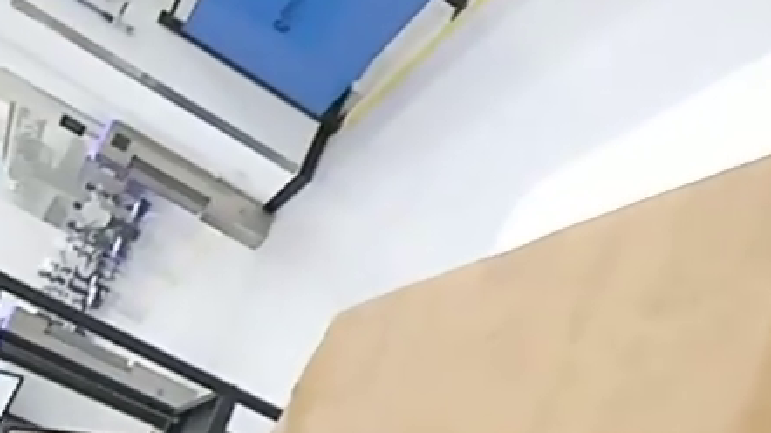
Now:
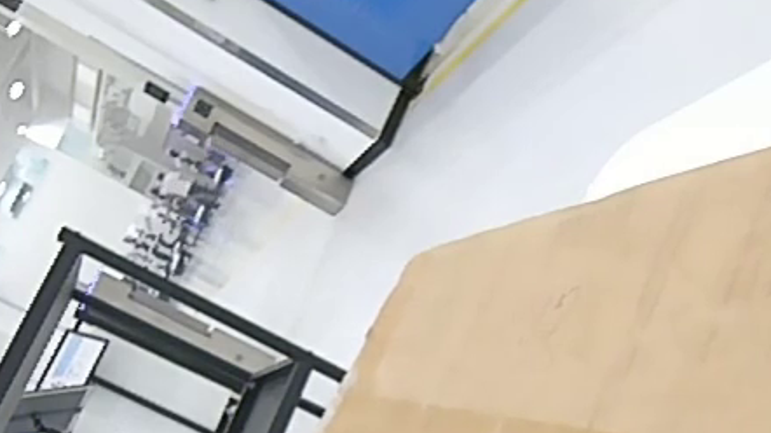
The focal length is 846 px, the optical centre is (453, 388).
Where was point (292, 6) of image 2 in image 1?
[210, 42]
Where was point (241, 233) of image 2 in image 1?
[160, 266]
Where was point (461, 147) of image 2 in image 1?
[380, 182]
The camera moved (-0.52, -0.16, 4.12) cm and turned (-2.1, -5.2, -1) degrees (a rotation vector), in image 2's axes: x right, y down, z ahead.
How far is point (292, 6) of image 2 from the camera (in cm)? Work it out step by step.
In image 1: (210, 42)
Lens distortion: small
Corrected for the turn = (210, 42) rotated by (2.1, 5.2, 1) degrees = (294, 10)
Shift in y = 10 − 6 = 4 px, too small to triangulate
Depth ≈ 466.8 cm
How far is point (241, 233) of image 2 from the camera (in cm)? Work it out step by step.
In image 1: (160, 266)
Lens distortion: small
Corrected for the turn = (160, 266) rotated by (2.1, 5.2, 1) degrees = (244, 233)
Shift in x = 244 − 241 = 3 px, too small to triangulate
Depth ≈ 525.6 cm
